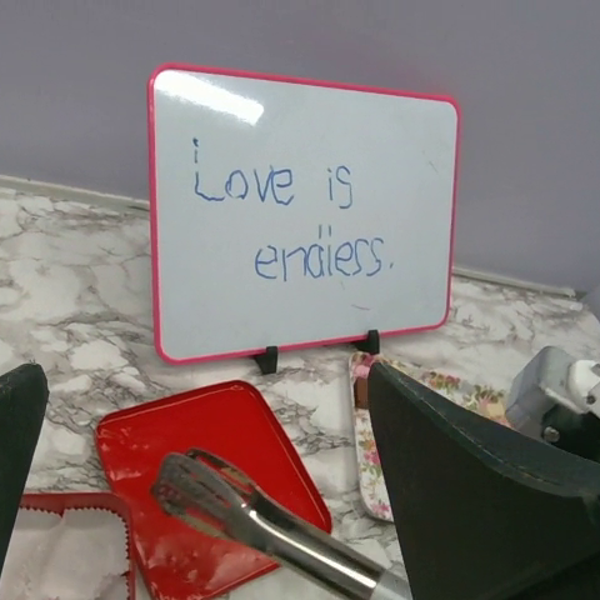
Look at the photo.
Prompt: Say how far the tool tip is from the glossy red lid near column 216, row 419.
Response: 16.4 inches

